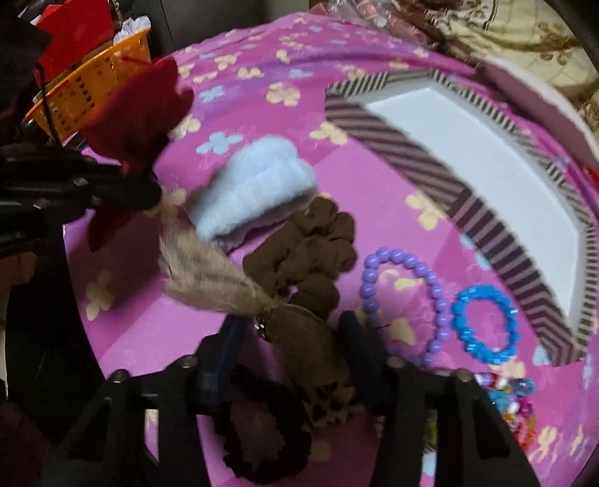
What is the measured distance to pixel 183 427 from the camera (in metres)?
0.044

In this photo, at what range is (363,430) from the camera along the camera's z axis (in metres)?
0.098

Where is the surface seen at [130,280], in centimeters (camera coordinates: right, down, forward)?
(-12.1, 2.6, 14.1)

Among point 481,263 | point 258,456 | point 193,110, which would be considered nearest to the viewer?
point 258,456

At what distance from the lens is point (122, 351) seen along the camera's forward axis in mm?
116

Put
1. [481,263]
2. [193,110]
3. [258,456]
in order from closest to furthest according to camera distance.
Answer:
1. [258,456]
2. [481,263]
3. [193,110]

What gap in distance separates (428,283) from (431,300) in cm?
1.1

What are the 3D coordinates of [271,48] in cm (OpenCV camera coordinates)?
(-4.9, -39.4, 36.3)

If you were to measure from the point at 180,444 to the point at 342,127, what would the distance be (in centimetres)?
24.2

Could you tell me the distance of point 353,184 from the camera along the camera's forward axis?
17.6 cm

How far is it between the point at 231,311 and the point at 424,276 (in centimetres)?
11.5

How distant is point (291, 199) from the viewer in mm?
141

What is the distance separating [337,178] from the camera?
17.9 cm

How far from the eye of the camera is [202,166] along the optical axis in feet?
0.625

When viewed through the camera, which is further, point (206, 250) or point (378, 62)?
point (378, 62)

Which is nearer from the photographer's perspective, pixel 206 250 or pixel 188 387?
pixel 188 387

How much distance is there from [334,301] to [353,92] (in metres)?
0.208

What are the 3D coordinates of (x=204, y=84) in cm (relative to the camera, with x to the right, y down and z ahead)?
(-13.6, -23.4, 27.5)

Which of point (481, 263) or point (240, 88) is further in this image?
point (240, 88)

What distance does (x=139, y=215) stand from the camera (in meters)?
0.168

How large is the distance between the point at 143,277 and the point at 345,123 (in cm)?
21.1

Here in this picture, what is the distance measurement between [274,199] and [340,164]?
0.082 metres

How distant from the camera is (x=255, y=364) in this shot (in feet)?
0.387
